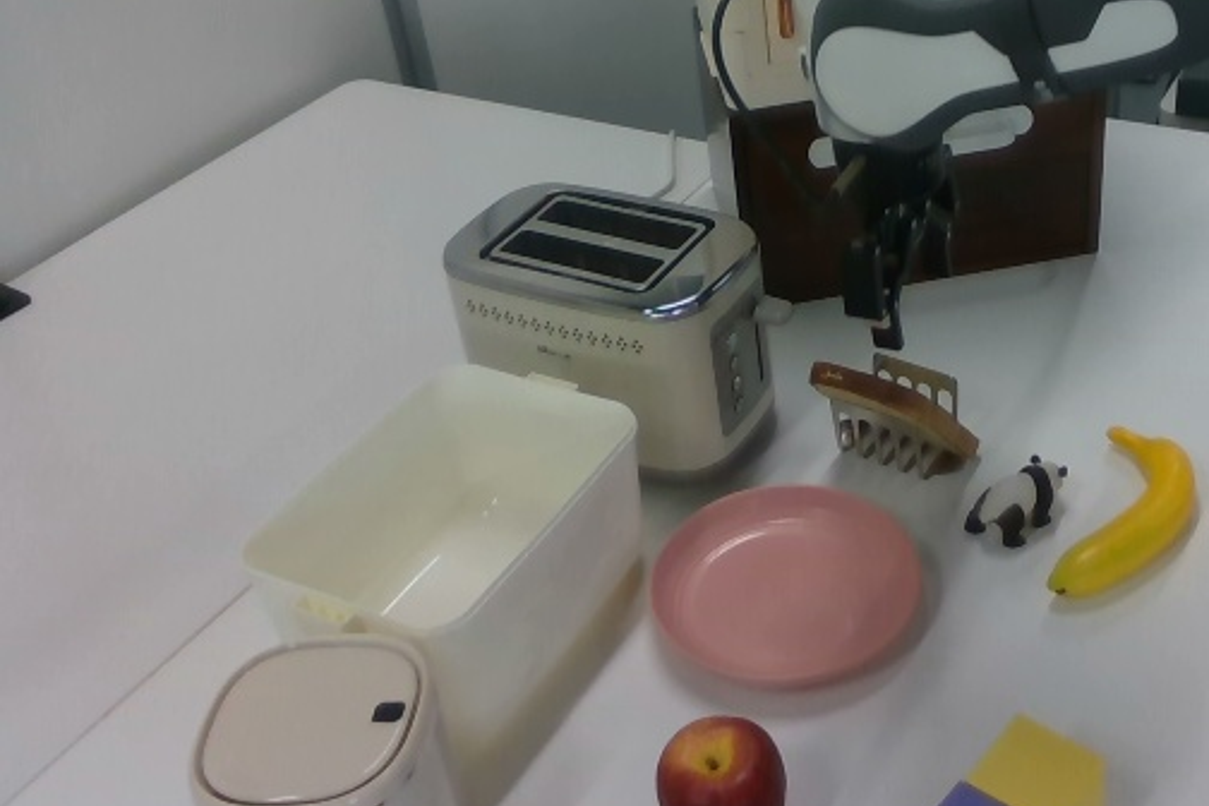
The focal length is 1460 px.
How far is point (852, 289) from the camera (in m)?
0.995
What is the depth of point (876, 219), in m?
0.994
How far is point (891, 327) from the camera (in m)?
1.029
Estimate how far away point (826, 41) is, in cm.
80.2
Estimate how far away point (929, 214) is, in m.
1.037
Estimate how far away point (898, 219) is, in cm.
100.5
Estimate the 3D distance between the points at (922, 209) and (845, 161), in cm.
8.0
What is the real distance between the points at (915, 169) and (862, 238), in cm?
6.0
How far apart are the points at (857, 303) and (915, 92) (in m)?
0.254
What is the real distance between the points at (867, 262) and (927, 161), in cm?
7.8
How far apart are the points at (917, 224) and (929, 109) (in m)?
0.231
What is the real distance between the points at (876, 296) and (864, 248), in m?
0.036
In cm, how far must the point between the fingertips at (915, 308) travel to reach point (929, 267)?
4.4
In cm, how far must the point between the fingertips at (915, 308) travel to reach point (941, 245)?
5.2
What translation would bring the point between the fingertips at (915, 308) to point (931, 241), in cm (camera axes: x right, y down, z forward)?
1.4, -5.0, 1.2
